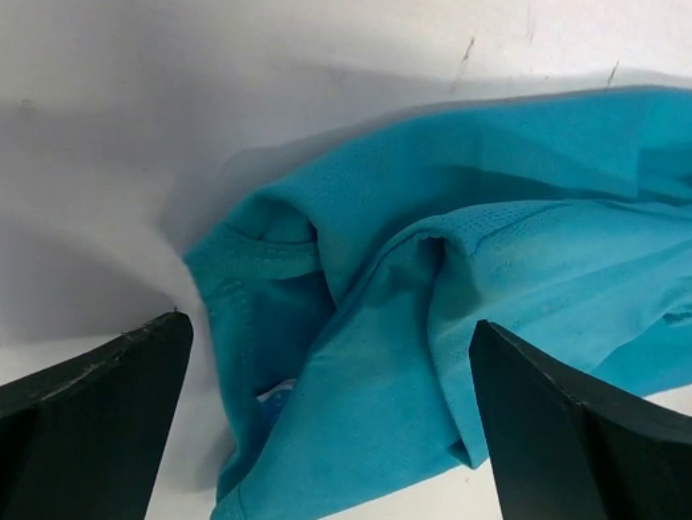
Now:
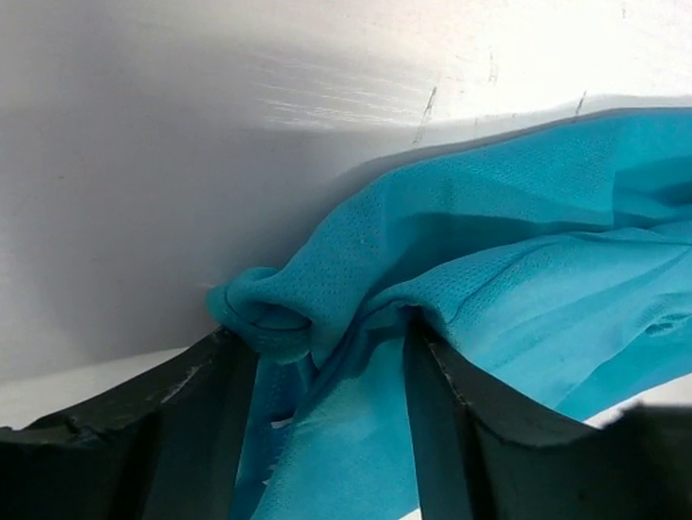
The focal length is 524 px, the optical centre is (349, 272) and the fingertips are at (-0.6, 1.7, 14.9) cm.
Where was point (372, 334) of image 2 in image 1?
[394, 269]
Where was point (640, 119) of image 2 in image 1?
[671, 96]
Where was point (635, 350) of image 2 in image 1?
[653, 342]
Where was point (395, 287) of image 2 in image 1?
[418, 222]
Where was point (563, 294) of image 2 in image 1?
[585, 257]
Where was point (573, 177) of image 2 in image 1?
[600, 142]
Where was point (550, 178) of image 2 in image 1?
[580, 140]
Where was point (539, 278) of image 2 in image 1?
[562, 234]
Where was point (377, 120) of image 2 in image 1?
[415, 63]
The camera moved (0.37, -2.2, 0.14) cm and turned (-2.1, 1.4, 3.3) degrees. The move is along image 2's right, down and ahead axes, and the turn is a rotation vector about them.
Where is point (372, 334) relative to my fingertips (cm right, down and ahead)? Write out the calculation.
Same point in image 1: (394, 269)
Lens distortion: small
Without the rotation = (394, 269) rotated by (2.1, -1.4, -3.3) degrees = (380, 248)
Disparity in y = 248 - 334 = -86 px
Pixels from centre = 248 - 272 = -24 px
Depth = (focal length · move down - pixels from centre · move ahead) / disparity = (524 · (-2.2) - (-24) · 0.14) / (-86) = (-1152.8 - (-3.36)) / (-86) = -1149.44 / (-86) = 13.4 cm
Right of the camera = (x - centre x) · depth / focal length = (372 - 349) · 13.4 / 524 = 0.6 cm
Down from the camera = (y - centre y) · depth / focal length = (334 - 272) · 13.4 / 524 = 1.6 cm
From the fingertips = (right, down, depth) - fingertips = (0.6, 1.6, 13.4) - (-0.6, 1.7, 14.9) = (1.2, -0.1, -1.5) cm
Between the fingers? maybe
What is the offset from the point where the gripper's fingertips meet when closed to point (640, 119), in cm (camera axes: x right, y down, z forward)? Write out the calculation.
Same point in image 1: (671, 96)
Lens distortion: small
Without the rotation = (671, 96) rotated by (2.1, -1.4, -3.3) degrees = (647, 59)
Disparity in y = 59 - 119 = -60 px
Pixels from centre = 59 - 272 = -213 px
Depth = (focal length · move down - pixels from centre · move ahead) / disparity = (524 · (-2.2) - (-213) · 0.14) / (-60) = (-1152.8 - (-29.82)) / (-60) = -1122.98 / (-60) = 18.7 cm
Right of the camera = (x - centre x) · depth / focal length = (640 - 349) · 18.7 / 524 = 10.4 cm
Down from the camera = (y - centre y) · depth / focal length = (119 - 272) · 18.7 / 524 = -5.5 cm
From the fingertips = (right, down, depth) - fingertips = (10.4, -5.5, 18.7) - (-0.6, 1.7, 14.9) = (11.0, -7.2, 3.8) cm
Between the fingers? no
